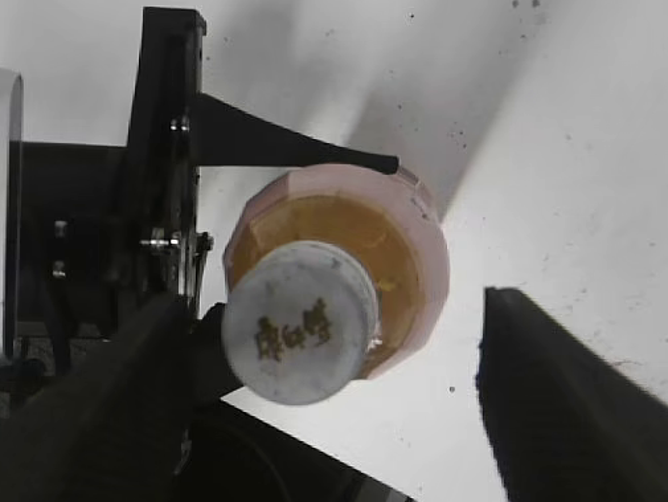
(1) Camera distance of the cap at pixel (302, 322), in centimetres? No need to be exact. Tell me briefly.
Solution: Along the camera's viewing axis, the cap at pixel (302, 322) is 12 cm out.
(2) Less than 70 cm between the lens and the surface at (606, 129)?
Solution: Yes.
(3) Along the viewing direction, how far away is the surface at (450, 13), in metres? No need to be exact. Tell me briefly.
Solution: The distance from the camera to the surface at (450, 13) is 0.31 m.
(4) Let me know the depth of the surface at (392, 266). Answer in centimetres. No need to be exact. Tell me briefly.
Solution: The range from the camera to the surface at (392, 266) is 16 cm.
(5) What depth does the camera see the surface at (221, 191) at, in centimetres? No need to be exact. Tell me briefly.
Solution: The distance from the camera to the surface at (221, 191) is 35 cm.
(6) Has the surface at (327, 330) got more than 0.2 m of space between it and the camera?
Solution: No.
